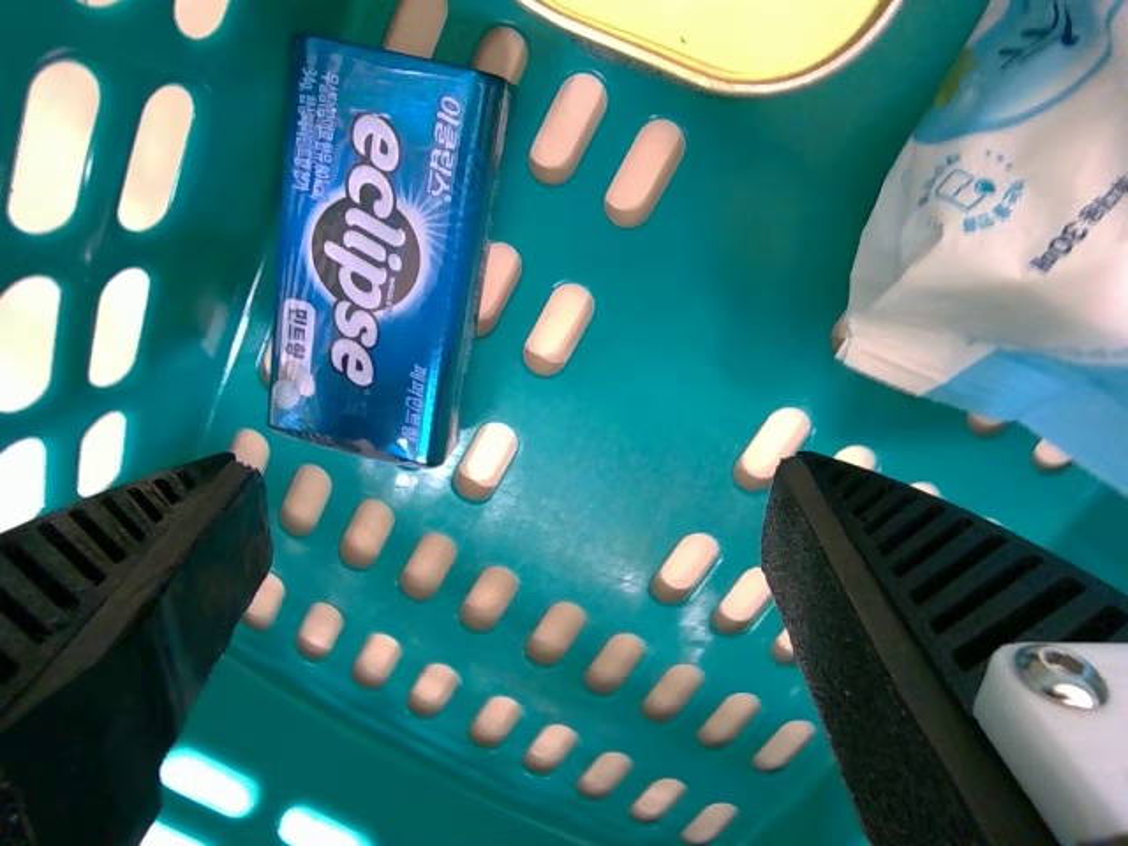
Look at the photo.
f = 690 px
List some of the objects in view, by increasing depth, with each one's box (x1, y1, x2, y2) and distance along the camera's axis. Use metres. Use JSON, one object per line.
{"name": "white plastic packet", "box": [837, 0, 1128, 492], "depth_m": 0.098}
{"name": "blue gum pack", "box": [270, 37, 509, 465], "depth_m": 0.127}
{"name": "green plastic basket", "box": [0, 0, 1128, 846], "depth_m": 0.187}

